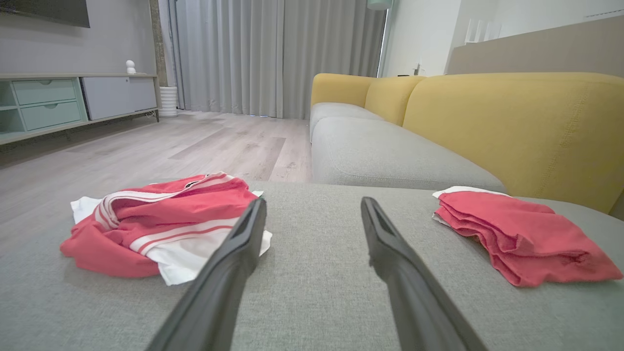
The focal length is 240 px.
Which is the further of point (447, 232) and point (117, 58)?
point (117, 58)

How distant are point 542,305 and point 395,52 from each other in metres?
3.108

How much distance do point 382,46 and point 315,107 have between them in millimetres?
1717

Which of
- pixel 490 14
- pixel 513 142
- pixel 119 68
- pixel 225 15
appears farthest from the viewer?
pixel 225 15

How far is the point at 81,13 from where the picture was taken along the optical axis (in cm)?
180.3

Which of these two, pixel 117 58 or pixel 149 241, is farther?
pixel 117 58

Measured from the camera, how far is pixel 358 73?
3.421 metres

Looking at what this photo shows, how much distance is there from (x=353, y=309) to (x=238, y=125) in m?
2.868

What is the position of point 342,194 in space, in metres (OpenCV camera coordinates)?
(0.056, 0.014, 0.436)

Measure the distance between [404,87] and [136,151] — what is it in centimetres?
196.6

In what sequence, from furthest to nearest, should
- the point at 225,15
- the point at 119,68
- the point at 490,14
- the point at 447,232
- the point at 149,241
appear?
1. the point at 225,15
2. the point at 119,68
3. the point at 490,14
4. the point at 447,232
5. the point at 149,241

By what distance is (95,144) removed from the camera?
5.700ft

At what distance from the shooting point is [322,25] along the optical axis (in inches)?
125.72

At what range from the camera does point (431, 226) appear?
0.341 m

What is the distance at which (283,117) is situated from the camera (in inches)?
141.41

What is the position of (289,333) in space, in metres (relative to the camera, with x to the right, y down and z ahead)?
(-0.018, 0.119, 0.191)

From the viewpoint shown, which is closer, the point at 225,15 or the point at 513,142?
the point at 513,142

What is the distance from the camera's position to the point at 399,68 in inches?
101.94

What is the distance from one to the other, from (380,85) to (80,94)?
2.407 metres

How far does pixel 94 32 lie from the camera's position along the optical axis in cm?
204.8

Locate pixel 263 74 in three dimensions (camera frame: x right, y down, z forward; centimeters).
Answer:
(-70.0, -160.2, 338.4)

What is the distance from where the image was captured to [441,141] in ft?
3.819

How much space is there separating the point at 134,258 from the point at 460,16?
7.136 ft
